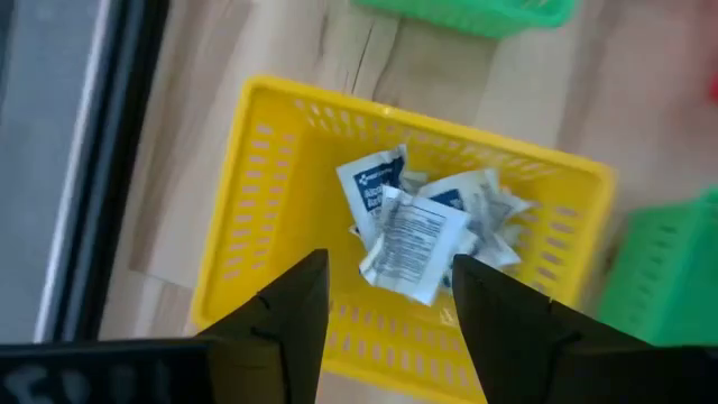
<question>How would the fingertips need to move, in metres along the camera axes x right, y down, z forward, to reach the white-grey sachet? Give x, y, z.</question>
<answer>(0.014, -0.001, 0.061)</answer>
